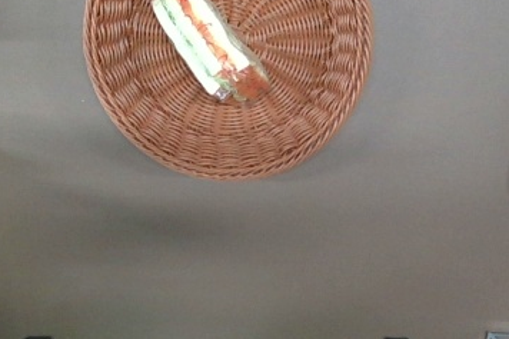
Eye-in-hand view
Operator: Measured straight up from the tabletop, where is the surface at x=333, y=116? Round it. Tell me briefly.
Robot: It's 2 in up.
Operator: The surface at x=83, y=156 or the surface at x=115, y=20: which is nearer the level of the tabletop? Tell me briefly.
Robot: It's the surface at x=83, y=156.
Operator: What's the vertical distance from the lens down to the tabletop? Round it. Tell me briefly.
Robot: It's 25 in up.
